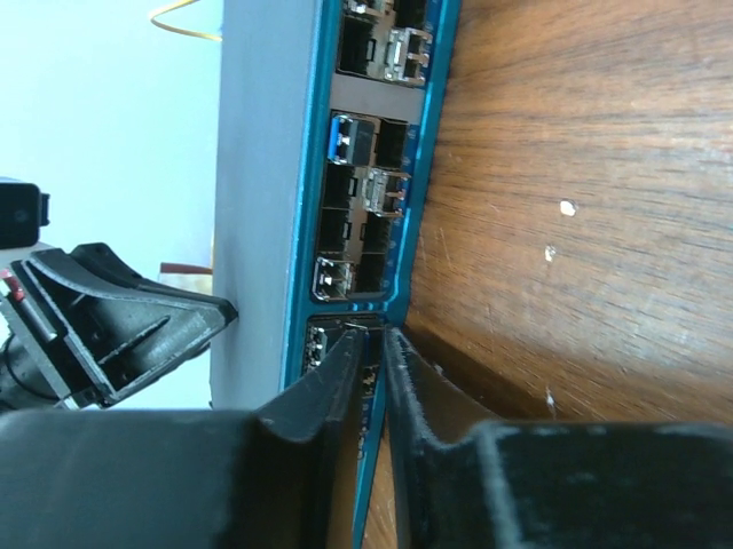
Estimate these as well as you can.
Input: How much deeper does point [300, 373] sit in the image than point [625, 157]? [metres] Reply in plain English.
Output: I'd say 0.070 meters.
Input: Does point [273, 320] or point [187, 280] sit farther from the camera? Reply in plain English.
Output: I think point [187, 280].
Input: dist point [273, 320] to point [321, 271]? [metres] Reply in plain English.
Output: roughly 0.039 meters
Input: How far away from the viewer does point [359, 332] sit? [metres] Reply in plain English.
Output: Its depth is about 0.142 meters.
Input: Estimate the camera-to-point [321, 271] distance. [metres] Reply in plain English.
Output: It's roughly 0.140 meters from the lens.
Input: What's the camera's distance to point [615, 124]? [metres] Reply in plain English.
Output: Estimated at 0.085 meters.
